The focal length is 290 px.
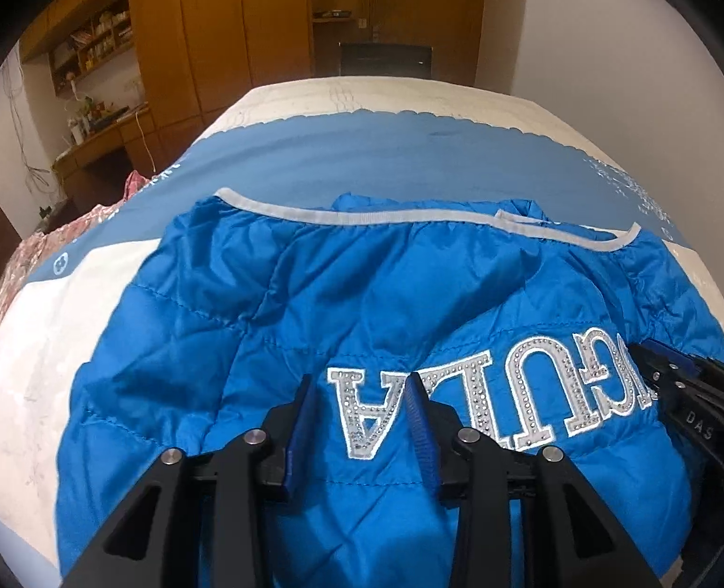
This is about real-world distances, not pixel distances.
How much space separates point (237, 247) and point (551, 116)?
3.213 feet

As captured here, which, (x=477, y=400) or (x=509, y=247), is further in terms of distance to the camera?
(x=509, y=247)

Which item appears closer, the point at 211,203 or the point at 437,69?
the point at 211,203

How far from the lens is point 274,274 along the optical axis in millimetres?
140

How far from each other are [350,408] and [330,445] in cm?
1.7

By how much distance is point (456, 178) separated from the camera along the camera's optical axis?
27.5 centimetres

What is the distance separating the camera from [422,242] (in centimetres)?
15.3

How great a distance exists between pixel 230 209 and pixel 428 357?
14.0 cm

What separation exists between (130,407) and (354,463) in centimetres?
9.2

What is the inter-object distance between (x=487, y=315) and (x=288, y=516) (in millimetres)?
120

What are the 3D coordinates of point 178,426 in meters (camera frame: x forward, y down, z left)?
(0.089, 0.051, 0.073)

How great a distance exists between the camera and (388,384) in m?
0.11

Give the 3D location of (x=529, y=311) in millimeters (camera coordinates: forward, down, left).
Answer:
(126, 8, -82)

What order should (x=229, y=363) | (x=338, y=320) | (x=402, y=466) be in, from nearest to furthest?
1. (x=402, y=466)
2. (x=229, y=363)
3. (x=338, y=320)

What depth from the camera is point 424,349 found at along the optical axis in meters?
0.13

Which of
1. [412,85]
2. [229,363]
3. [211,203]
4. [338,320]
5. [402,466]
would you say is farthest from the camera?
[412,85]

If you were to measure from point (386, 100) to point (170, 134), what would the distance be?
174.4cm

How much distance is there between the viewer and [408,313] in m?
0.13

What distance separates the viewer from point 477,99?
1.922 ft

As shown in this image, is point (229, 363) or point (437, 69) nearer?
point (229, 363)

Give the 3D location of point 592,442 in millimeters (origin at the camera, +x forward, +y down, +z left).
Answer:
(77, 57, -92)

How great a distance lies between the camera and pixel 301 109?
0.45 m

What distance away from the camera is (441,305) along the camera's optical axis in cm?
13.1
